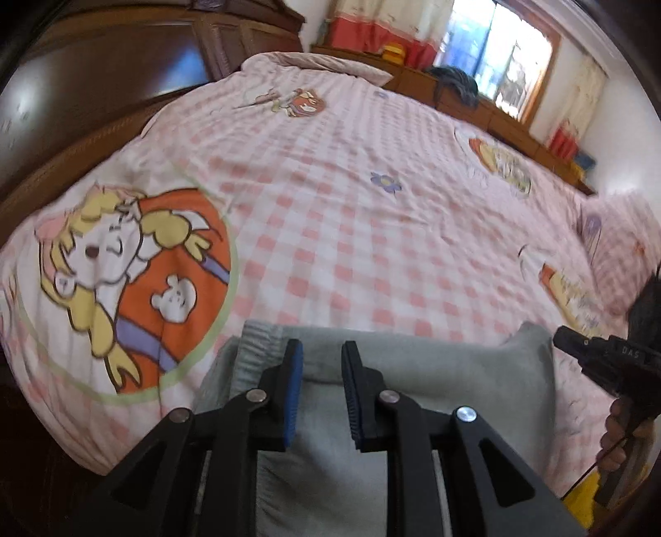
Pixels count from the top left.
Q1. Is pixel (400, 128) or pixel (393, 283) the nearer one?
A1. Closer: pixel (393, 283)

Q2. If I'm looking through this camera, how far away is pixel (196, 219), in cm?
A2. It's roughly 22.2 cm from the lens.

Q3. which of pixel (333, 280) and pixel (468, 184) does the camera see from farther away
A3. Pixel (468, 184) is further away.

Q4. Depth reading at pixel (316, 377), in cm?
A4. The camera is 13.8 cm from pixel (316, 377).

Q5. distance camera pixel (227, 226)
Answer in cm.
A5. Pixel (227, 226) sits about 23.2 cm away.

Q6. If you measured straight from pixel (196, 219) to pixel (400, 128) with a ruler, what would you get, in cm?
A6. Straight line: 64.2 cm.

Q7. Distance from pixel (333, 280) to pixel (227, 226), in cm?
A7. approx 11.6 cm

